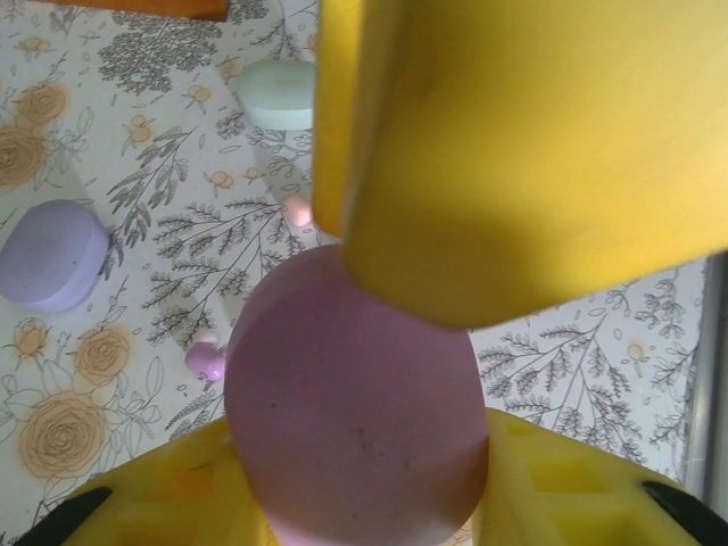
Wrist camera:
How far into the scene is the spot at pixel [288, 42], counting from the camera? around 12.5 in
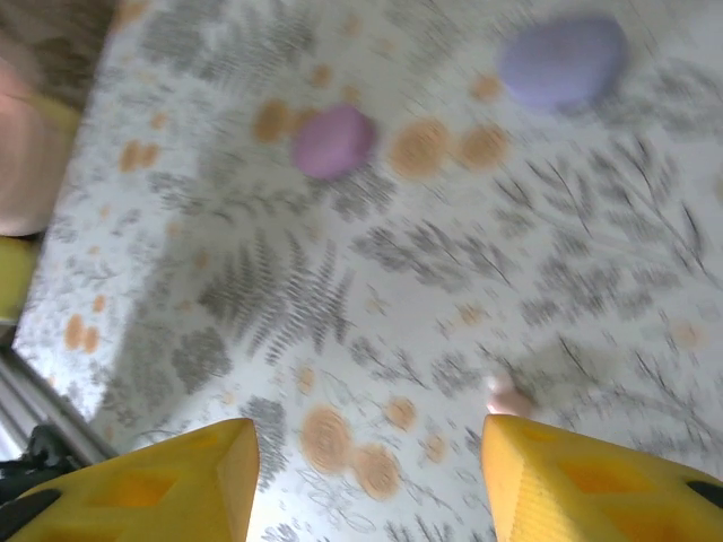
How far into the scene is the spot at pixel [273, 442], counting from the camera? around 11.9 in
